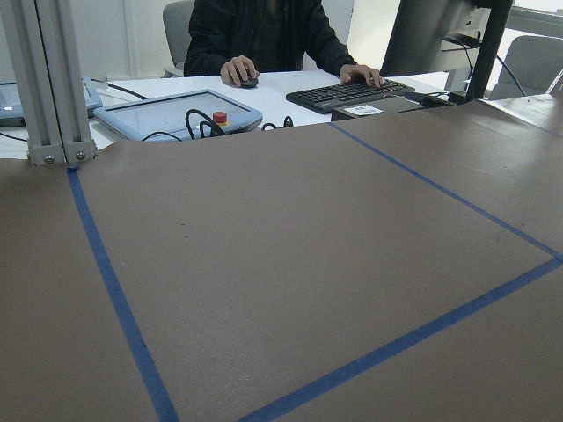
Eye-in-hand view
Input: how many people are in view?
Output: There is one person, with their head out of frame.
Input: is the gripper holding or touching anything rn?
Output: Nothing visible, no gripper in view
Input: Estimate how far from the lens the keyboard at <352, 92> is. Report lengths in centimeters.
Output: 113 centimetres
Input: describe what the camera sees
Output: A brown work surface marked with blue lines, with someone in dark clothing using a computer at a white desk behind it.
